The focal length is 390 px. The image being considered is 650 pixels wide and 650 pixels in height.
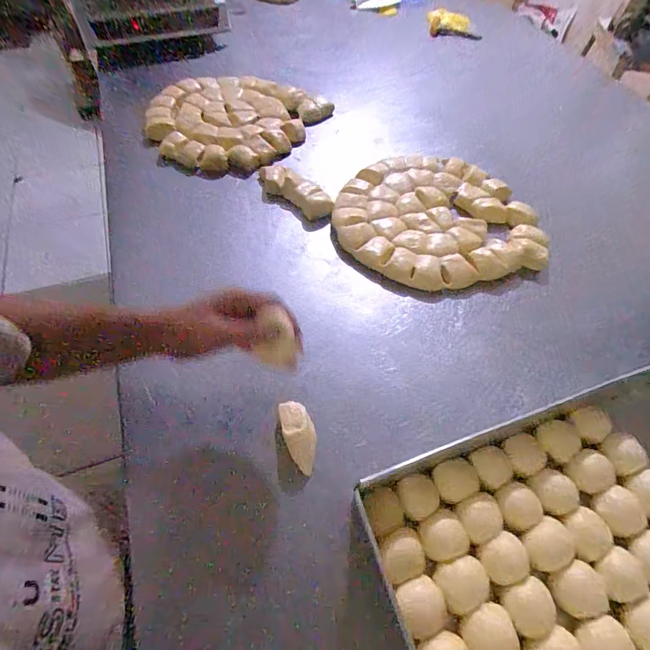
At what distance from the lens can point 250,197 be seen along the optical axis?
2.119ft

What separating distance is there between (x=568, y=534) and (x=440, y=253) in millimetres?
358

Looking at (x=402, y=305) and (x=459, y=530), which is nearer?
(x=459, y=530)

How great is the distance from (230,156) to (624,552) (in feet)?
2.478

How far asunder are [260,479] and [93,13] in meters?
0.999

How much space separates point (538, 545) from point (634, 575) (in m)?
0.082

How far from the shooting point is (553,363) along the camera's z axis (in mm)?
488

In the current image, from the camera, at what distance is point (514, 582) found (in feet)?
1.080

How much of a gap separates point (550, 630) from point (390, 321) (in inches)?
13.16

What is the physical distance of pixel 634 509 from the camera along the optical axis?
0.368m

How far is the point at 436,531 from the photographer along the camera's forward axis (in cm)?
34.8

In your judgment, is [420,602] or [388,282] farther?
[388,282]

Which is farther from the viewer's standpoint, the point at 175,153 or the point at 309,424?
the point at 175,153

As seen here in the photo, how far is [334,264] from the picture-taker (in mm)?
559

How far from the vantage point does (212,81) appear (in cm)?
77.2

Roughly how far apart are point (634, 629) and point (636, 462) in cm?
14.5

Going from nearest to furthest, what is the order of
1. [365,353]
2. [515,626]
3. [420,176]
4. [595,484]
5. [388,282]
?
[515,626] < [595,484] < [365,353] < [388,282] < [420,176]

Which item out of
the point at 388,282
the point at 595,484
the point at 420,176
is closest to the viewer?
the point at 595,484

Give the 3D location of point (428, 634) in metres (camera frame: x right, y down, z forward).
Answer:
(0.084, 0.250, 0.311)

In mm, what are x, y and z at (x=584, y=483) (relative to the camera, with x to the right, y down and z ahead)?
(255, 156, 378)

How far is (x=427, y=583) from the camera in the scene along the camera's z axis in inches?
12.99

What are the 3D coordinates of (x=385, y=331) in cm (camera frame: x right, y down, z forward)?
(7.8, 0.9, 50.3)

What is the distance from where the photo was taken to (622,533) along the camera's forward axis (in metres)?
0.358
